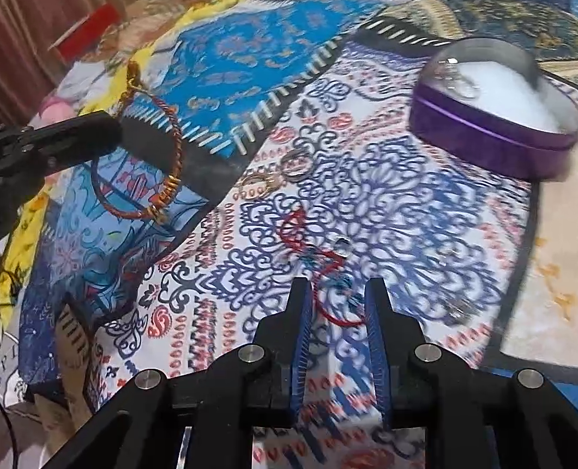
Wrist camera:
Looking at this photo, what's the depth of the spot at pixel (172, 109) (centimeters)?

The spot at pixel (172, 109) sits 23.6 cm from the camera.

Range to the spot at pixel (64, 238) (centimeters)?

In camera coordinates, the spot at pixel (64, 238) has a depth of 22.2 cm.

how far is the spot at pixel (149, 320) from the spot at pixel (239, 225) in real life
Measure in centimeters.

The actual distance between the spot at pixel (239, 225) and the spot at pixel (149, 320) is close to 7.1 cm.

